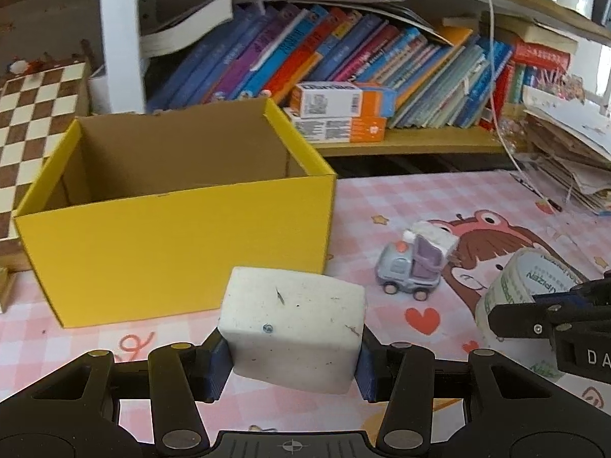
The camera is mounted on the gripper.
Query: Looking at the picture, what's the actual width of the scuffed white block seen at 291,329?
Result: Just about 4.8 cm.
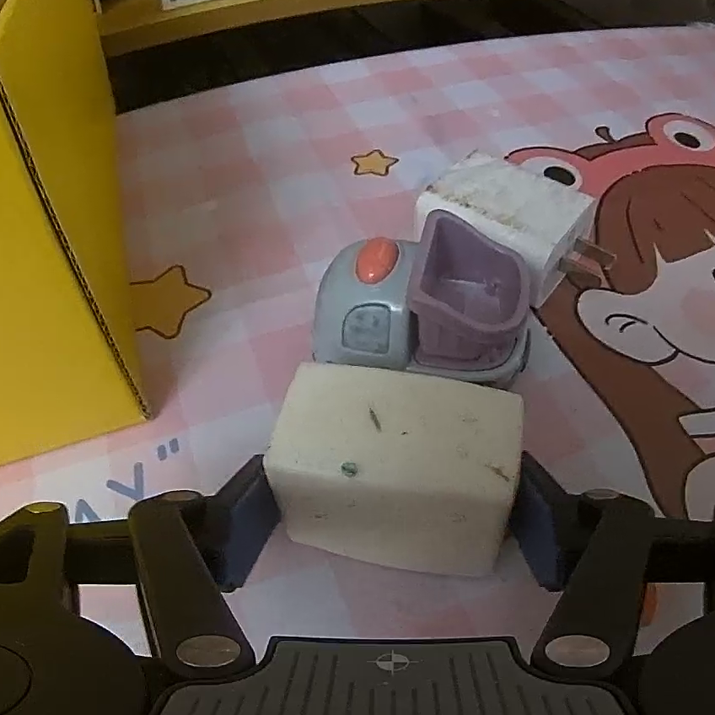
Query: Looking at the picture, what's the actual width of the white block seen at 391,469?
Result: Just about 5.1 cm.
